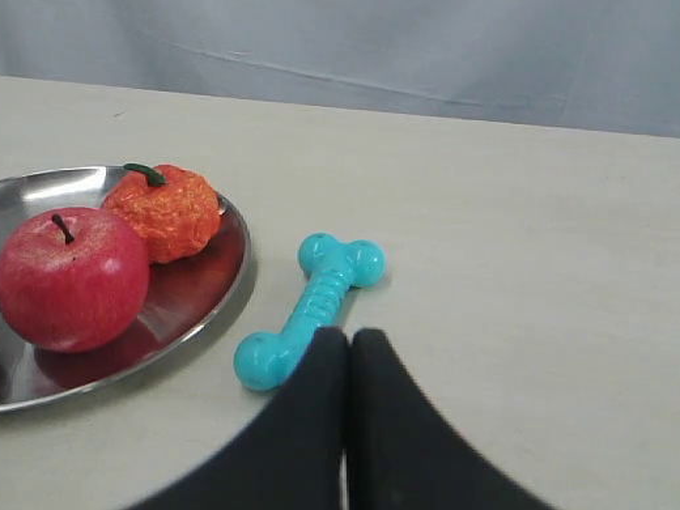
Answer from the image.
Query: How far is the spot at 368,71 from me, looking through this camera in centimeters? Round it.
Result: 102 cm
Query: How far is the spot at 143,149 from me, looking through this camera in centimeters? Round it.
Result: 61 cm
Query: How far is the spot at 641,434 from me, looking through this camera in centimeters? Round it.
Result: 34 cm
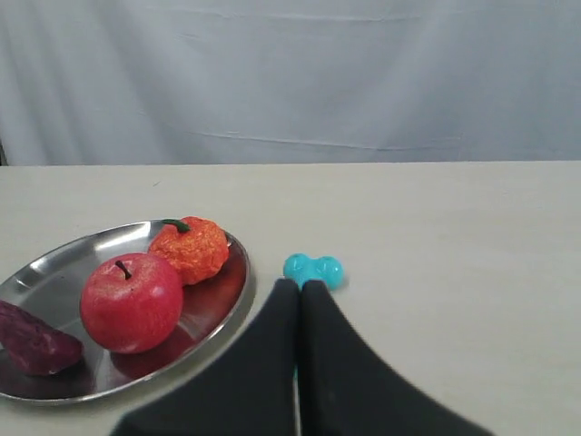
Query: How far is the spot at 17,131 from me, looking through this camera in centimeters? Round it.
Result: 115 cm
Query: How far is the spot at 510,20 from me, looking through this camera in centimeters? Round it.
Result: 87 cm
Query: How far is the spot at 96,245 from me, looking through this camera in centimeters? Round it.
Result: 53 cm
